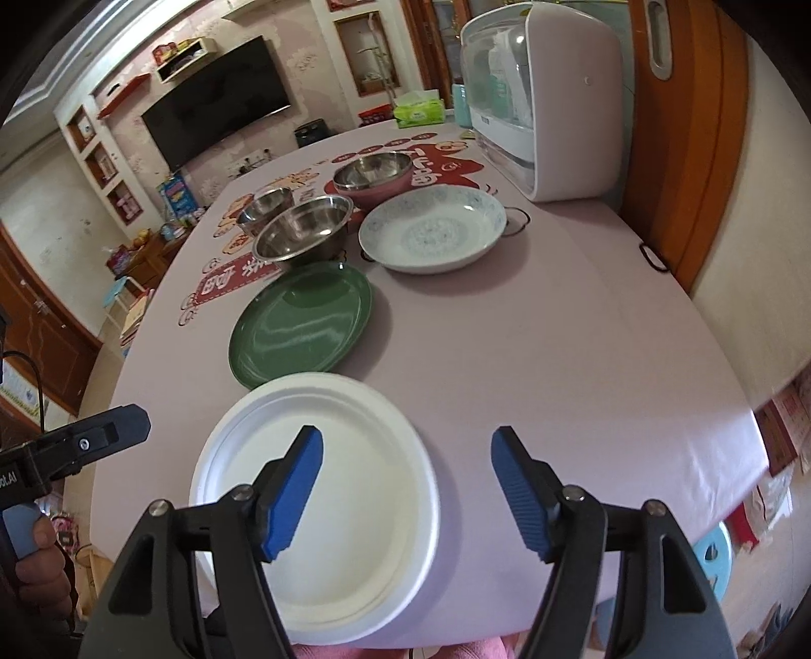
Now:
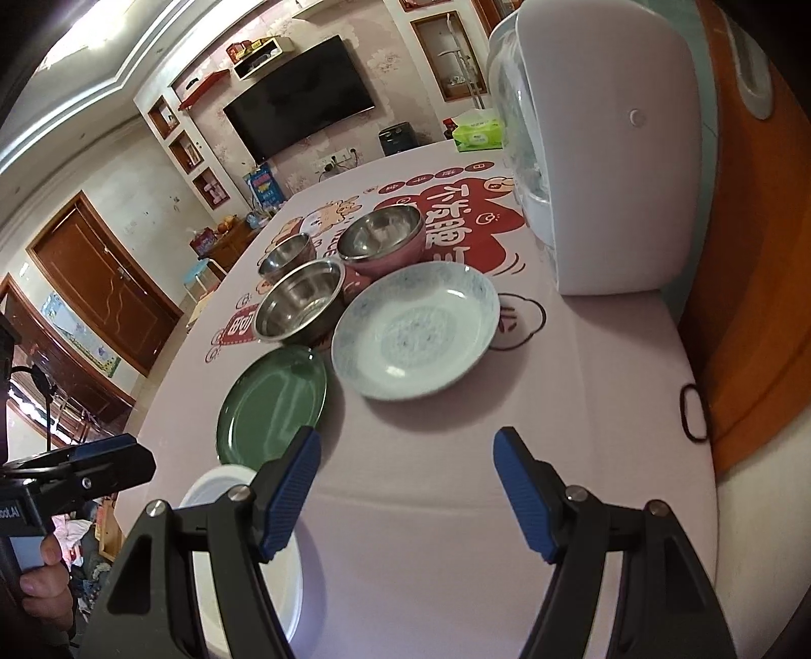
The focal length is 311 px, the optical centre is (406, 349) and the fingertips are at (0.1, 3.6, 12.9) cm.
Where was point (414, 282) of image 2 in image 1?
[413, 204]
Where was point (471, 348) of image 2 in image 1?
[486, 234]
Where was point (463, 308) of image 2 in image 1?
[465, 214]
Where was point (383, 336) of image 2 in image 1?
[402, 240]
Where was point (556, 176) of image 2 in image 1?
[541, 111]
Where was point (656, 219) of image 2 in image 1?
[599, 144]
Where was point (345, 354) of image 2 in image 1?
[373, 252]
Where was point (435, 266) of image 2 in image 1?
[430, 190]
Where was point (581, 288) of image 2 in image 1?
[552, 195]
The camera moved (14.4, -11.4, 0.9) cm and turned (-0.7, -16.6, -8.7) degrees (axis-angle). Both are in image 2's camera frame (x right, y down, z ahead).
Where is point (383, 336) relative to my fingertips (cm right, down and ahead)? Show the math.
In image 1: (402, 240)
Lens distortion: small
Without the rotation = (402, 240) rotated by (0.7, 16.6, 8.7) degrees = (512, 238)
Disparity in x = 512 - 383 = 129 px
Pixels from centre = 512 - 406 = 106 px
Depth = (focal length · move right - pixels from centre · move ahead) / disparity = (311 · 14.4 - 106 · 0.9) / 129 = (4478.4 - 95.4) / 129 = 4383 / 129 = 34.0 cm
Right of the camera = (x - centre x) · depth / focal length = (383 - 406) · 34.0 / 311 = -2.5 cm
Down from the camera = (y - centre y) · depth / focal length = (336 - 349) · 34.0 / 311 = -1.4 cm
From the fingertips = (right, down, depth) - fingertips = (-2.5, -1.4, 34.0) - (0.1, 3.6, 12.9) = (-2.6, -5.0, 21.1) cm
Between the fingers? no
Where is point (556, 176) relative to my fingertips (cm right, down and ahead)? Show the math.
In image 1: (541, 111)
Lens distortion: too large to triangulate
Estimated depth ≈ 17.3 cm
Right of the camera ≈ 10.4 cm
Down from the camera ≈ -12.0 cm
From the fingertips = (right, down, depth) - fingertips = (10.4, -12.0, 17.3) - (0.1, 3.6, 12.9) = (10.3, -15.6, 4.4) cm
Between the fingers? no
